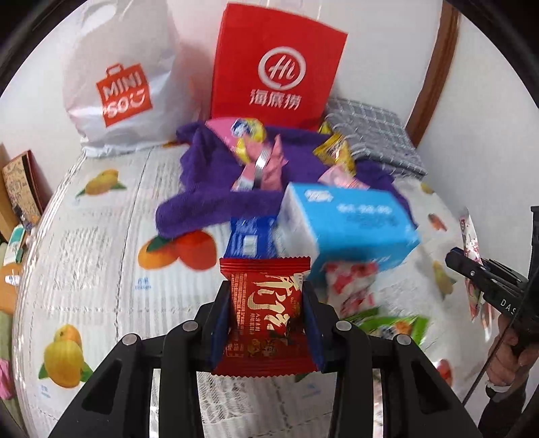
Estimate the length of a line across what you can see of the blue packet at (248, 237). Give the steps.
Actual size ≈ 4.3 cm
Endpoints: (229, 238), (272, 237)
Size in the image = √((272 - 229)² + (238 - 237)²) = 43 px
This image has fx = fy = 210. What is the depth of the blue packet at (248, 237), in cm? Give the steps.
Distance from the camera = focal length × actual size / size in the image = 210 × 4.3 / 43 = 21.0 cm
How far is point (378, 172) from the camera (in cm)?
33.5
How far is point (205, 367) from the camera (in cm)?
6.3
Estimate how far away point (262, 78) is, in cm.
28.4
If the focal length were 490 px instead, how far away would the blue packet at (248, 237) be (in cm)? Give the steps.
Distance from the camera = focal length × actual size / size in the image = 490 × 4.3 / 43 = 49.0 cm
